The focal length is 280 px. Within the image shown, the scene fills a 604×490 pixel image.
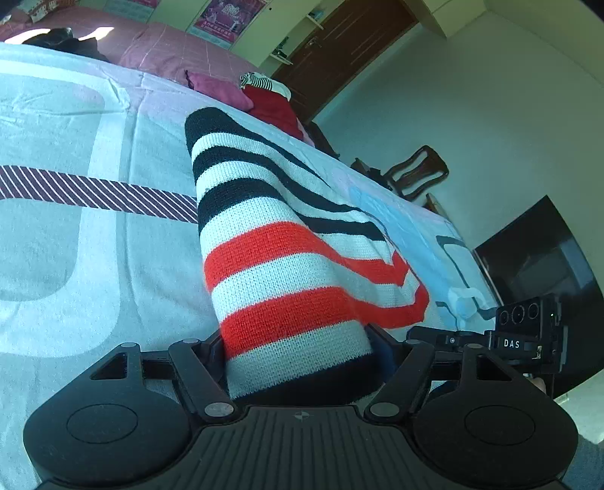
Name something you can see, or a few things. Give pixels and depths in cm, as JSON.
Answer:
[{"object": "bed", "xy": [76, 245], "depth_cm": 11.5}]

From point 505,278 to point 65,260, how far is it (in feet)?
7.104

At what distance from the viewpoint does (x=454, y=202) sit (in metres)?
2.087

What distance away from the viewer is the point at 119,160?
0.531 feet

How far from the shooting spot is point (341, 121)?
3056mm

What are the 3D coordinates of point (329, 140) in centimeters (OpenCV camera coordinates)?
(32.4, -142.9, 315.8)

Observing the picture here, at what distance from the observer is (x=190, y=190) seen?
196mm

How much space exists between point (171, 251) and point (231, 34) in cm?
244.9

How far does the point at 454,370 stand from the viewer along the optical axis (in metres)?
0.081

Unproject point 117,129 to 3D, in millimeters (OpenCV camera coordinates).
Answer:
(-149, -106, 174)

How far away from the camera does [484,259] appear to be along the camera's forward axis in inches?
66.86

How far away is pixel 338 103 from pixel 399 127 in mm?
1009

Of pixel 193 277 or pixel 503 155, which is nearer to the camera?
pixel 193 277

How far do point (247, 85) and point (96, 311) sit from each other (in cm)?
130.7

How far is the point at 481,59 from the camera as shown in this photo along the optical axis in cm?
181.8

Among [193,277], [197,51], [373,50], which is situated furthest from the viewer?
[373,50]

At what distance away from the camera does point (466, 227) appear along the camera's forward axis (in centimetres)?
200.3

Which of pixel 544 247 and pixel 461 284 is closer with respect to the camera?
pixel 461 284
